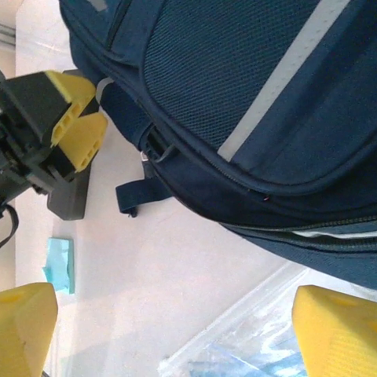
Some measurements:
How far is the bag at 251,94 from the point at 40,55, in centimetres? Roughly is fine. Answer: 52 cm
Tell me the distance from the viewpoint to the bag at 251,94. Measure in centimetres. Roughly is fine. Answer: 16 cm
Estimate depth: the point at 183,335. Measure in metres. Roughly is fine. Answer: 0.28 m
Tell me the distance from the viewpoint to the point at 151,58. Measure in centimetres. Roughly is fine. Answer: 21 cm
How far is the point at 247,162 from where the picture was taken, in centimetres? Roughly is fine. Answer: 17 cm
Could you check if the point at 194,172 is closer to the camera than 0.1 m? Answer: No
